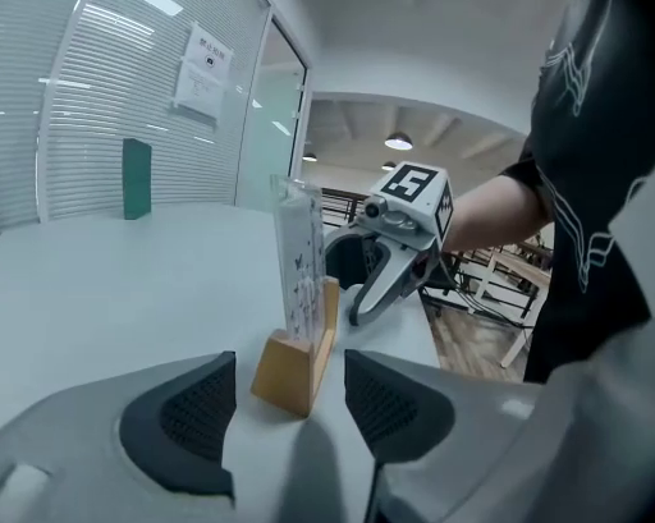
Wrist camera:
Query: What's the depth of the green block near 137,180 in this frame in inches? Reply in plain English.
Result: Approximately 16.7 inches.
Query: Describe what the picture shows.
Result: A gripper's jaws face a clear panel on a wooden base on a white table, with a green block behind it and a person in dark clothing on the right beside another gripper bearing a black-and-white marker.
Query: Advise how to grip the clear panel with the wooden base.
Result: Gently, by the sides of its wooden base.
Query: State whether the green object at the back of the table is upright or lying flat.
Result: The green object is standing upright.
